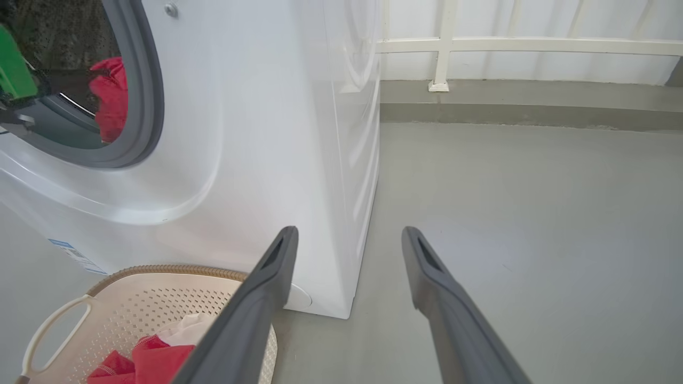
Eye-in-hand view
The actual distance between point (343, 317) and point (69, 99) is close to 54 centimetres.
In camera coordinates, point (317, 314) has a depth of 49 centimetres.
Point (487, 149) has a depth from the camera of 84 centimetres.
